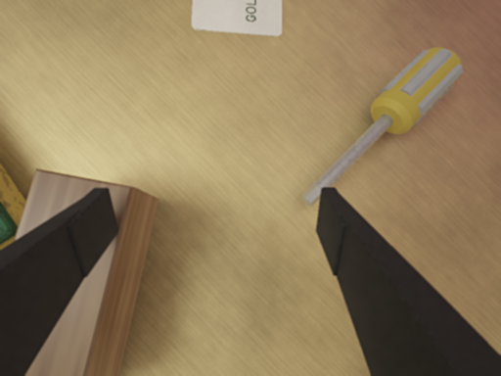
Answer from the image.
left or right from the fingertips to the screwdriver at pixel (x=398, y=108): Right
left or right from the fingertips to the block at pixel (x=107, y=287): Left
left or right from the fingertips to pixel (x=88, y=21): Left
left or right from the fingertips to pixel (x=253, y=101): Right
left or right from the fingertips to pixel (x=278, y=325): Right
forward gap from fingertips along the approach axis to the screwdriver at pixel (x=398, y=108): 6 centimetres
